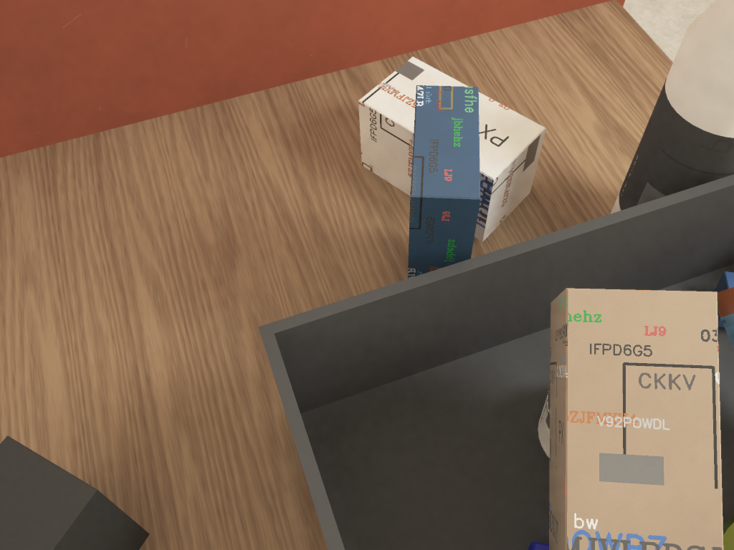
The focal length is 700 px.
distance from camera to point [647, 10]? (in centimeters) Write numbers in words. One hundred eighty-four centimetres
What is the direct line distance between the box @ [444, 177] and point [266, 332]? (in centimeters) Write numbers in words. Thirteen centimetres
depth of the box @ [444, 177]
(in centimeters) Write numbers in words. Thirty-nine centimetres
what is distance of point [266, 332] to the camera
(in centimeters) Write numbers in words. Thirty-nine centimetres
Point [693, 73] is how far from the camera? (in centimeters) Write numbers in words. Forty-one centimetres
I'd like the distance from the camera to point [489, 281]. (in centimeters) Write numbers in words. Forty-three centimetres
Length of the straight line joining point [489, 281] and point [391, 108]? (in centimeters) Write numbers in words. Nineteen centimetres
